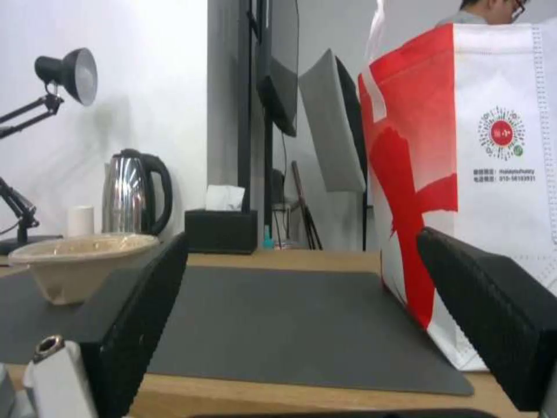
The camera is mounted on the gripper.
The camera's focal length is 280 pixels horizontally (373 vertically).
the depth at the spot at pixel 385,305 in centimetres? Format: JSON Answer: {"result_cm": 46.6}
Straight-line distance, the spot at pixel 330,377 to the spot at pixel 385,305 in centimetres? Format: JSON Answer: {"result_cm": 22.2}
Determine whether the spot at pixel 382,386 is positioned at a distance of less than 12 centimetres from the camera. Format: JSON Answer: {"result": false}
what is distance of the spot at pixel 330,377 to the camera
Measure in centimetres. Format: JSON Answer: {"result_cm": 28.0}
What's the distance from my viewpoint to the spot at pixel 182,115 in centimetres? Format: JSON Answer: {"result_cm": 93.6}
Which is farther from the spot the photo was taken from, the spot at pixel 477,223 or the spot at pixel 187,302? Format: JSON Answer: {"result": "spot at pixel 187,302"}
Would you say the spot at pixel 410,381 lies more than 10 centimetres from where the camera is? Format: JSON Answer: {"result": true}
